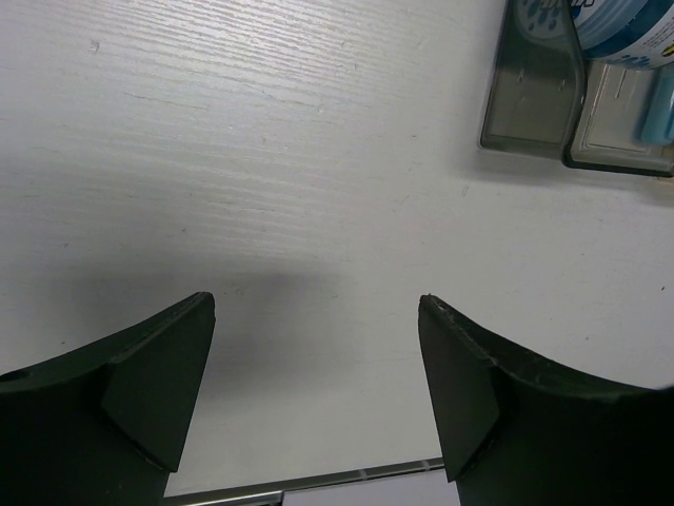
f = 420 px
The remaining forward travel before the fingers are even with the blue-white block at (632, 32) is 11 cm.
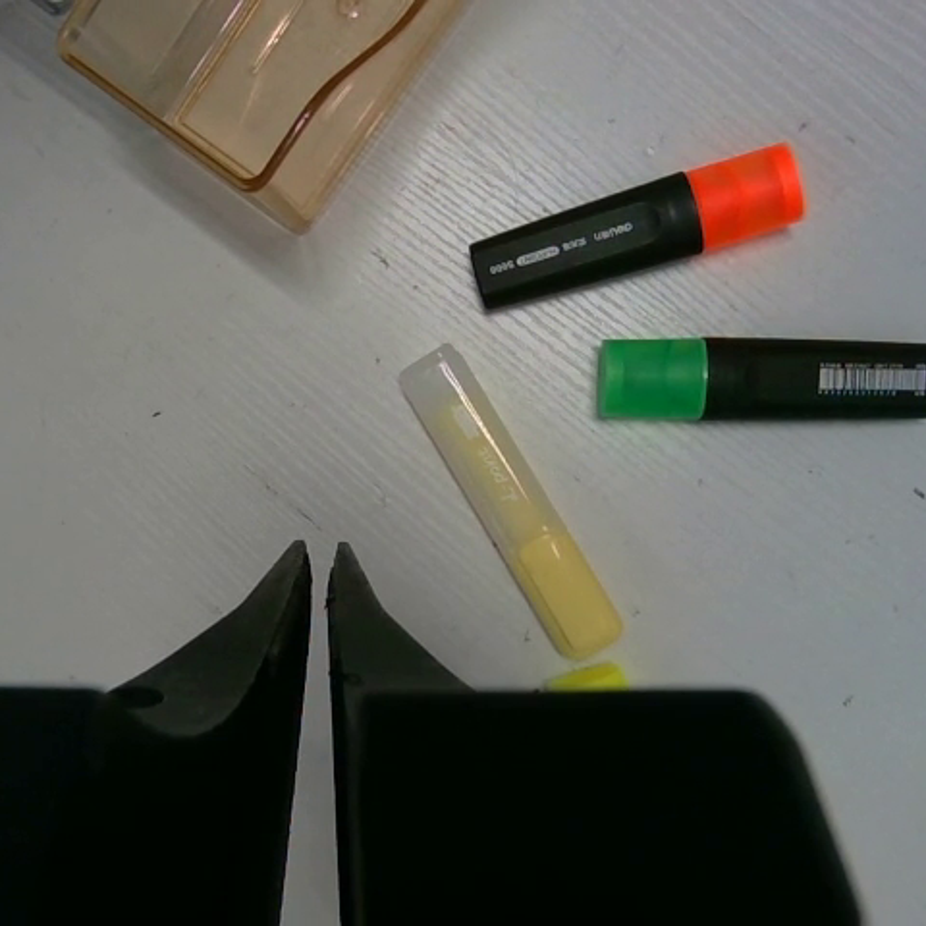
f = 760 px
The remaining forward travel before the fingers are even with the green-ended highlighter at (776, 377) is 9 cm.
